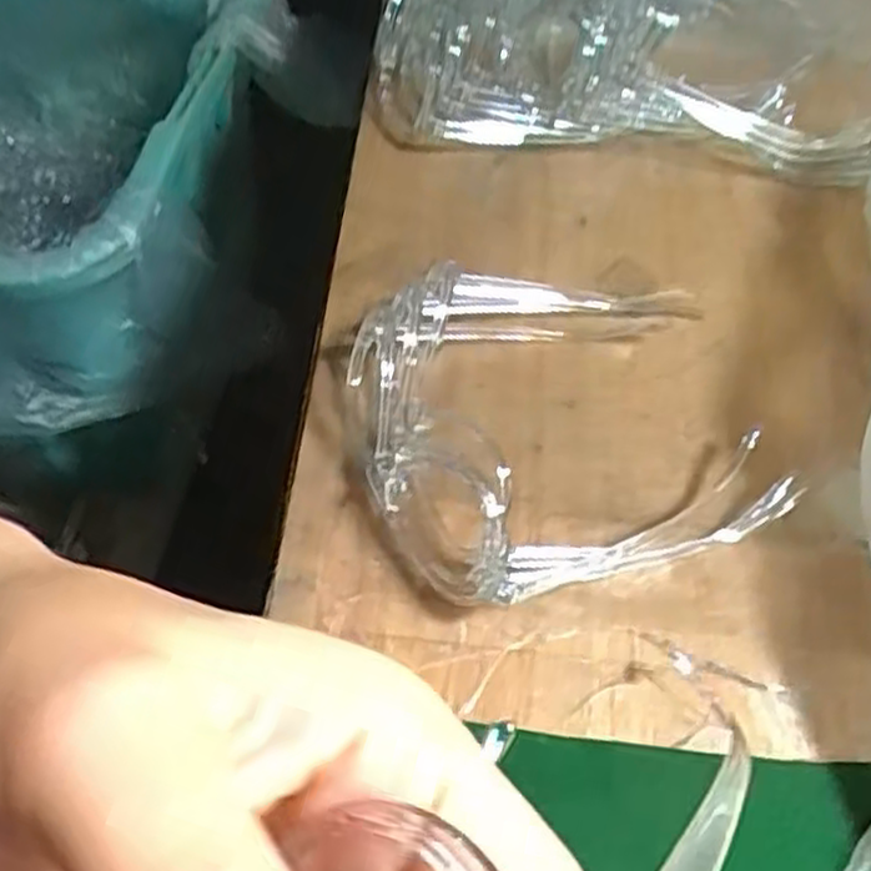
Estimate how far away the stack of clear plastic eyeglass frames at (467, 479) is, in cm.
37.6
